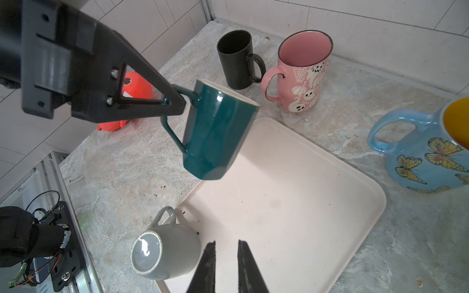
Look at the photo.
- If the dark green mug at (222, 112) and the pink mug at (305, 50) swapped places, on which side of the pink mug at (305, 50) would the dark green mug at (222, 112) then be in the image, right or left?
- right
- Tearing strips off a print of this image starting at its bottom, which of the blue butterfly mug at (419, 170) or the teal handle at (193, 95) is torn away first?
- the blue butterfly mug
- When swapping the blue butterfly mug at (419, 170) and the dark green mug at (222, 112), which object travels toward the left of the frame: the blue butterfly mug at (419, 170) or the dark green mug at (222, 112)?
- the blue butterfly mug
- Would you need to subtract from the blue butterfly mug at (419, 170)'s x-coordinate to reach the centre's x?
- yes
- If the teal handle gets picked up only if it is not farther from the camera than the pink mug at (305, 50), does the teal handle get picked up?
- yes
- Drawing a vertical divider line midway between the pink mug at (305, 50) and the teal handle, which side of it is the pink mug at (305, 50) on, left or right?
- right
